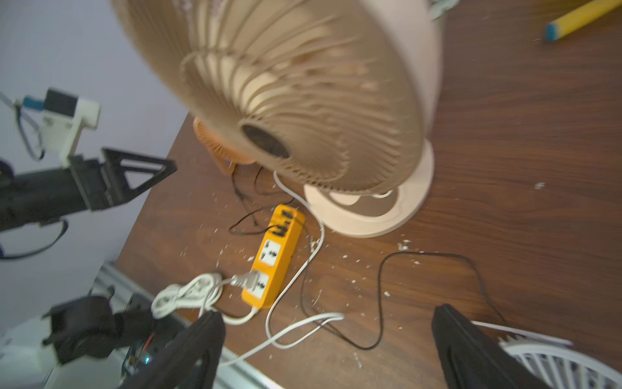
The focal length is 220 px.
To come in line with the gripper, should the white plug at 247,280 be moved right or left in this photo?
Right.
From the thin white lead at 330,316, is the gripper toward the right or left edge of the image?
Left.
